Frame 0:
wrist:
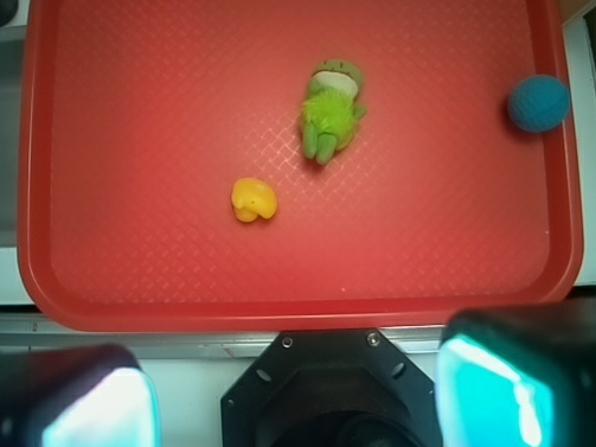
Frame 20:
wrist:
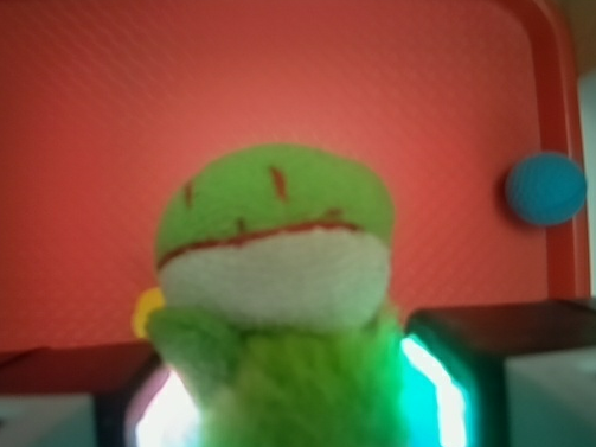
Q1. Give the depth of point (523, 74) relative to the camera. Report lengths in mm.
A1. 236 mm

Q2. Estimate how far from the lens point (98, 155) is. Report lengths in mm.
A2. 222 mm

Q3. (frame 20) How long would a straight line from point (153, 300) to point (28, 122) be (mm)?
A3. 132 mm

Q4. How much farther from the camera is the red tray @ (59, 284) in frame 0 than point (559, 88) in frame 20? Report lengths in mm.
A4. 52 mm

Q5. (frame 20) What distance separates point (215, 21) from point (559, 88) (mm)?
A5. 210 mm

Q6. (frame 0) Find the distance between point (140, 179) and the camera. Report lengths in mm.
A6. 285 mm

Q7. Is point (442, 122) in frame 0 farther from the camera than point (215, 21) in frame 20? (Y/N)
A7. Y

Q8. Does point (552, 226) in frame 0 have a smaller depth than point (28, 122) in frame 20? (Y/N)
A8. N

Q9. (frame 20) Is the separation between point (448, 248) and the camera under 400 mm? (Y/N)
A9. Y

